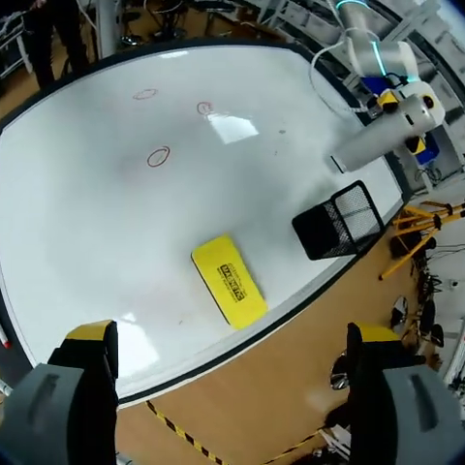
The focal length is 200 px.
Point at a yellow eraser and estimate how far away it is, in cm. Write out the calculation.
Position in the image: (218, 261)
Endpoints: (208, 242), (251, 323)
Size in pixels = sqrt((251 - 208)**2 + (323 - 242)**2) = 92 px
Physical size ~ 10.7 cm
Distance = focal length * physical size / size in pixels = 200 * 10.7 / 92 = 23.3 cm
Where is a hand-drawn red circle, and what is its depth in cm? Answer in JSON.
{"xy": [160, 155], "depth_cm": 26.3}
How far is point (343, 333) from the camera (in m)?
1.174
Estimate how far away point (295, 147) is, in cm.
32.8
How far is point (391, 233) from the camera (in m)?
1.491
